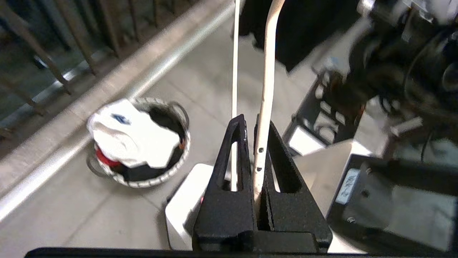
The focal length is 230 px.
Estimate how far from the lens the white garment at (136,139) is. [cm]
approximately 83.2 centimeters
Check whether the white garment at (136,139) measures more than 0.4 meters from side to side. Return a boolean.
false
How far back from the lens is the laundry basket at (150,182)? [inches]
approximately 35.4 inches
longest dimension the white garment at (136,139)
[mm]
approximately 314 millimeters
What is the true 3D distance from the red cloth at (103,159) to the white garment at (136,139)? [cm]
approximately 16.4 centimeters
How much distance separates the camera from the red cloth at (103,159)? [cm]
approximately 87.2 centimeters
